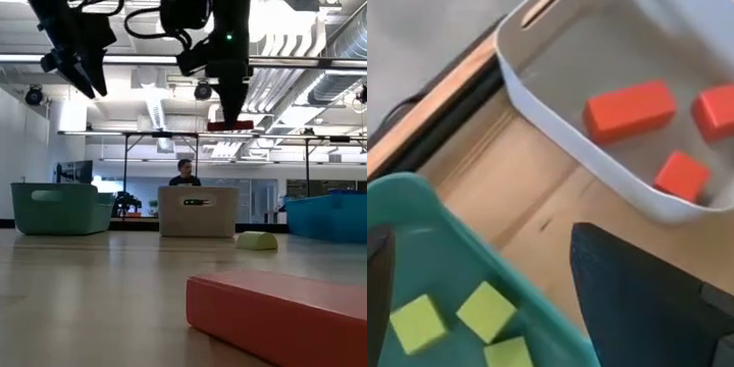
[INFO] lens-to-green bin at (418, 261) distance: 343 millimeters
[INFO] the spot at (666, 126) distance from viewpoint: 392 millimeters
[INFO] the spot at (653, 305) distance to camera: 78 millimeters
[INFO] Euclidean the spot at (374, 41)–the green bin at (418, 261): 1244 millimeters
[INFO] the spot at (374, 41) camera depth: 1379 millimeters
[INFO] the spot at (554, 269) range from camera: 353 millimeters
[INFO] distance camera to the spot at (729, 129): 375 millimeters
